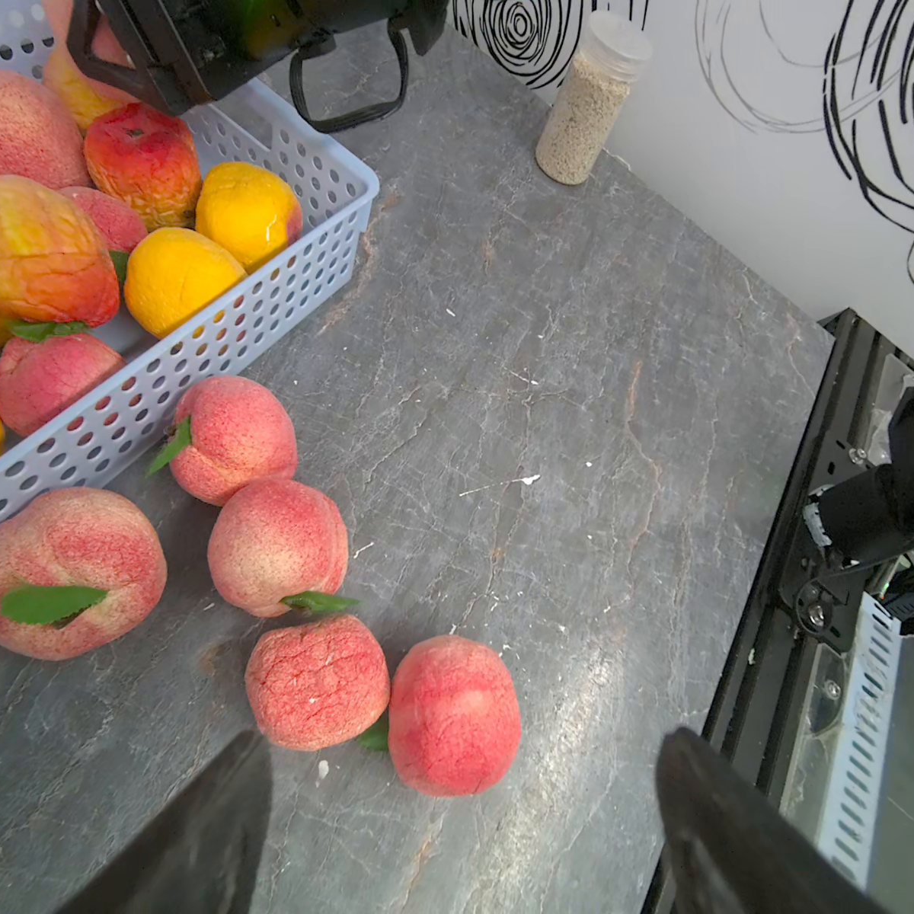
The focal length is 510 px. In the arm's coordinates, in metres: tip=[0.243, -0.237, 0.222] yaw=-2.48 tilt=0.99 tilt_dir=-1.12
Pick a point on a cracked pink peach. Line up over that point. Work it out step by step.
Cracked pink peach: pixel (317, 683)
Where the gripper would land: (345, 753)
Gap right in the picture: about -0.021 m
Gap up in the picture: about 0.028 m
Picture right, in the arm's axes = (cos(yaw), sin(yaw)) = (cos(-2.48), sin(-2.48)) = (-0.789, -0.614)
Picture up, in the arm's axes = (-sin(yaw), cos(yaw)) = (0.614, -0.789)
Move = gap right * picture right + gap up * picture up = -0.021 * (-0.789, -0.614) + 0.028 * (0.614, -0.789) = (0.034, -0.009) m
Target = tip + move = (0.243, -0.237) + (0.034, -0.009) = (0.277, -0.246) m
Distance to move = sqrt(0.034^2 + (-0.009)^2) = 0.035 m
Lined up already (within 0.02 m)? 0.035 >= 0.02, so no
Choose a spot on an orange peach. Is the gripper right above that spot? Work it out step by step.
Orange peach: pixel (277, 544)
Where the gripper would land: (345, 753)
Gap right in the picture: about -0.048 m
Gap up in the picture: about 0.083 m
Picture right, in the arm's axes = (cos(yaw), sin(yaw)) = (cos(-2.48), sin(-2.48)) = (-0.789, -0.614)
Picture up, in the arm's axes = (-sin(yaw), cos(yaw)) = (0.614, -0.789)
Move = gap right * picture right + gap up * picture up = -0.048 * (-0.789, -0.614) + 0.083 * (0.614, -0.789) = (0.089, -0.036) m
Target = tip + move = (0.243, -0.237) + (0.089, -0.036) = (0.332, -0.273) m
Distance to move = sqrt(0.089^2 + (-0.036)^2) = 0.096 m
Lined up (within 0.02 m)? 0.096 >= 0.02, so no
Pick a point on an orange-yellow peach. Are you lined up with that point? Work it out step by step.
Orange-yellow peach: pixel (38, 261)
Where the gripper would land: (345, 753)
Gap right in the picture: about -0.175 m
Gap up in the picture: about 0.196 m
Picture right, in the arm's axes = (cos(yaw), sin(yaw)) = (cos(-2.48), sin(-2.48)) = (-0.789, -0.614)
Picture up, in the arm's axes = (-sin(yaw), cos(yaw)) = (0.614, -0.789)
Move = gap right * picture right + gap up * picture up = -0.175 * (-0.789, -0.614) + 0.196 * (0.614, -0.789) = (0.258, -0.047) m
Target = tip + move = (0.243, -0.237) + (0.258, -0.047) = (0.501, -0.284) m
Distance to move = sqrt(0.258^2 + (-0.047)^2) = 0.262 m
Lined up (within 0.02 m)? 0.262 >= 0.02, so no
